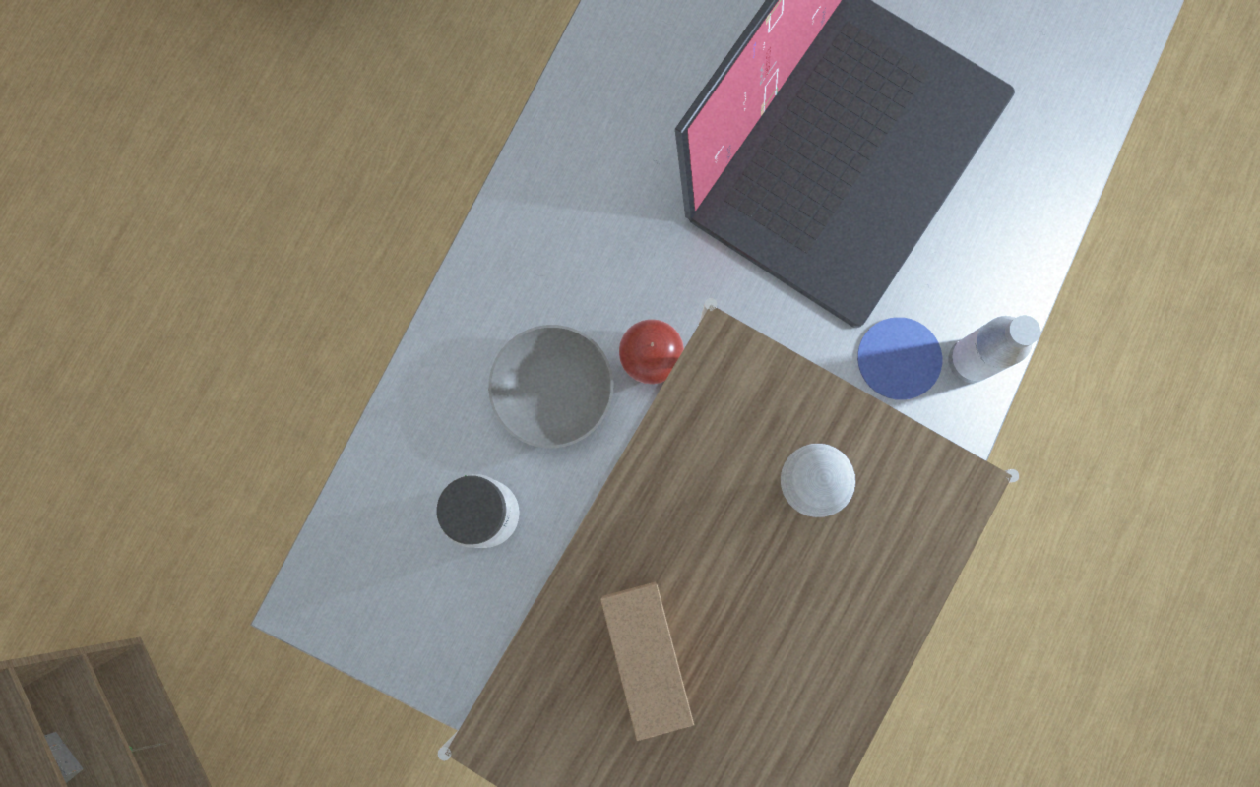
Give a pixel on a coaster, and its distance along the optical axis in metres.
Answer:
(900, 358), 1.113 metres

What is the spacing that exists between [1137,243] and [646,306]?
1.327 m

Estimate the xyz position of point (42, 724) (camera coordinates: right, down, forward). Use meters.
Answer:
(-0.968, 0.546, 1.646)

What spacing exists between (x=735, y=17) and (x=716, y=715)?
0.808 meters

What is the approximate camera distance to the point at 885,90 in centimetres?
115.2

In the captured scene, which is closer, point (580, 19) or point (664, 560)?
point (664, 560)

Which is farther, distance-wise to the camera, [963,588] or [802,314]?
[963,588]

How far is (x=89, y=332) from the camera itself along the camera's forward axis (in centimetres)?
196.5

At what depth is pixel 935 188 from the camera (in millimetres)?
1135

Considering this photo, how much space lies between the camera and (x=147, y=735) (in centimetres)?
183.4

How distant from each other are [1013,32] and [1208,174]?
109.4 cm

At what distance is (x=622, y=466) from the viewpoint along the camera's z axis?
2.631 ft

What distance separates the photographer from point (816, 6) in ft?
3.557

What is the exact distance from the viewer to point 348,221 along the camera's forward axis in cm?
199.9

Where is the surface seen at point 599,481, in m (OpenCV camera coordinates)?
(-0.033, 0.097, 1.096)

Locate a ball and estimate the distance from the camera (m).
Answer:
[817, 480], 0.744 m

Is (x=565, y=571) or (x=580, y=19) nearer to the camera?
(x=565, y=571)

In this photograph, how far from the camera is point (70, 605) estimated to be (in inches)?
74.15

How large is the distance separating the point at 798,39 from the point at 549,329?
0.420 m
